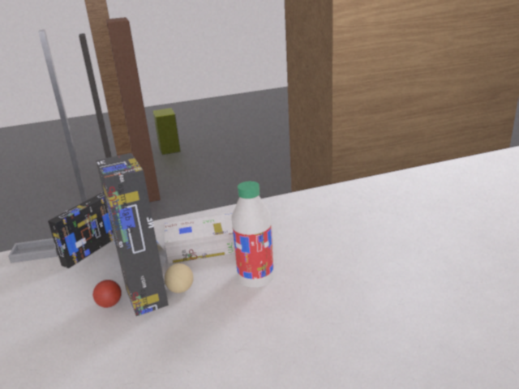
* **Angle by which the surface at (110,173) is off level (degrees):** 2 deg
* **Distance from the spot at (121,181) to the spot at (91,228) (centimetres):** 27cm
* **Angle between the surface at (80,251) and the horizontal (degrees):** 90 deg
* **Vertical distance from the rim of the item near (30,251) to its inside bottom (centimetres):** 1cm
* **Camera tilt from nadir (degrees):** 64 deg
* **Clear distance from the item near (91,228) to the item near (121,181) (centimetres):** 13cm
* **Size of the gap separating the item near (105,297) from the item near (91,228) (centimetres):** 12cm
